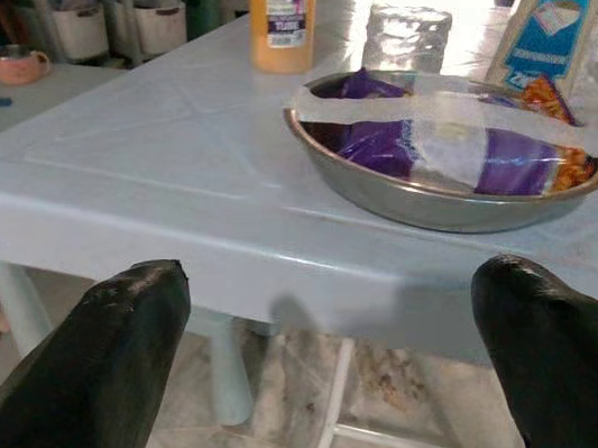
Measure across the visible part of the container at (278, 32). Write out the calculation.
Physical size ≈ 5.2 cm
Edge pixels: (251, 32), (313, 32)
Size in the image = 313 - 251 = 62 px
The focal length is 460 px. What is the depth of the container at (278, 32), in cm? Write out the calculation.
Depth = focal length · physical size / size in the image = 460 · 5.2 / 62 = 38.6 cm
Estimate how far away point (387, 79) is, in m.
0.285
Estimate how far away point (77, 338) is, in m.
0.066
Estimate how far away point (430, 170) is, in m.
0.215
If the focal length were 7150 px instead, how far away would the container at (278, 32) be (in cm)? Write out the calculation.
Depth = focal length · physical size / size in the image = 7150 · 5.2 / 62 = 599.7 cm
